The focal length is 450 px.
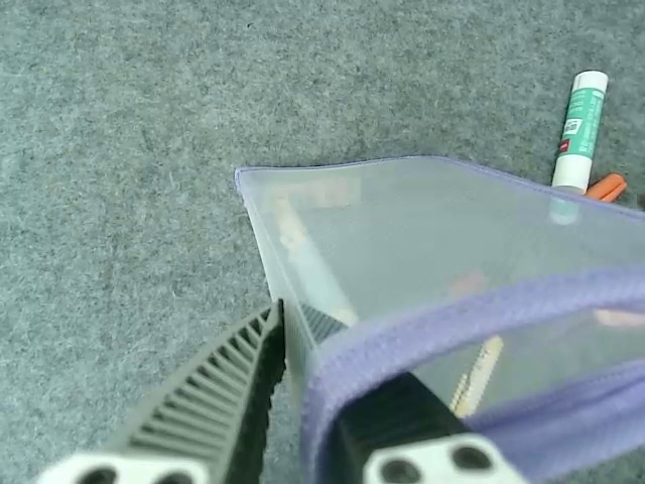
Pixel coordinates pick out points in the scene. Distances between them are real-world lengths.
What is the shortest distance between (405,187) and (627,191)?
171mm

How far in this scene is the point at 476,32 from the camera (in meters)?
0.314

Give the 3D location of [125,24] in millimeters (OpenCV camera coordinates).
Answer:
(-123, -137, 289)

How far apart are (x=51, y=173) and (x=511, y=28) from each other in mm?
315

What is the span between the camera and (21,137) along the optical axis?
273 millimetres

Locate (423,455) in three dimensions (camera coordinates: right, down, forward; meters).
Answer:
(0.017, 0.035, 0.075)

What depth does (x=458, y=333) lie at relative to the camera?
101mm

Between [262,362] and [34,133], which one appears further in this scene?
[34,133]

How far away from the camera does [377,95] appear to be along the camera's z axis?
0.300m

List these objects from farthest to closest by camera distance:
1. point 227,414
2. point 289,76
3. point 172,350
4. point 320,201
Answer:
1. point 289,76
2. point 172,350
3. point 320,201
4. point 227,414

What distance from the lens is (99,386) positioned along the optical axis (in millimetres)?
259

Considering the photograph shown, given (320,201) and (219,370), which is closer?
(219,370)

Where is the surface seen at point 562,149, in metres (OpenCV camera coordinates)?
(0.158, -0.060, 0.298)

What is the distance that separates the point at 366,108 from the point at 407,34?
61 millimetres

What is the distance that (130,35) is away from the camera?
0.288 meters

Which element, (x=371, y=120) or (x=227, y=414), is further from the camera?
(x=371, y=120)

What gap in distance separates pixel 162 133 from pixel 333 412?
23.7 centimetres

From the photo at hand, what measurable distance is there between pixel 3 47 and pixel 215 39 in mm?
129

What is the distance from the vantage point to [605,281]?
112mm

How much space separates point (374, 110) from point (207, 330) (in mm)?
174

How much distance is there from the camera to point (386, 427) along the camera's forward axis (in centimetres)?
8.8

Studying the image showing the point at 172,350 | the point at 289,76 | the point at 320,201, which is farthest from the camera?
the point at 289,76

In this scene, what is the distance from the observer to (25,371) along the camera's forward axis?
256 mm
